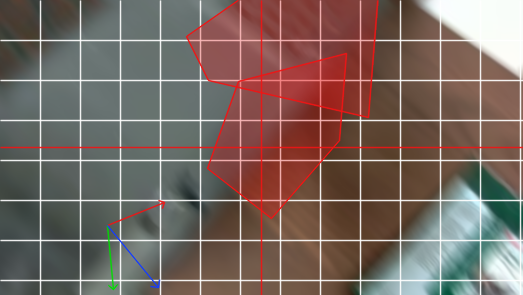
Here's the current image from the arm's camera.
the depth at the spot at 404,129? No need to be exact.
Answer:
Approximately 522 millimeters
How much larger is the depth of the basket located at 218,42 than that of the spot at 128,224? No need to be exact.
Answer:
Approximately 76 millimeters
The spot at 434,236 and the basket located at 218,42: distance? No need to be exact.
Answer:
Approximately 318 millimeters
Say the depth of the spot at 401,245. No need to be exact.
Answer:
Approximately 457 millimeters
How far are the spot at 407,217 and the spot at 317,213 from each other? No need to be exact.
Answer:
Approximately 99 millimeters
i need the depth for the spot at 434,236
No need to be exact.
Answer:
Approximately 460 millimeters
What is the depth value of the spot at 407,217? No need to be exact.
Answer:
Approximately 483 millimeters
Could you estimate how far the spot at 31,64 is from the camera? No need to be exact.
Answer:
Approximately 499 millimeters
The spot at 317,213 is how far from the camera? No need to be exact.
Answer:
Approximately 480 millimeters
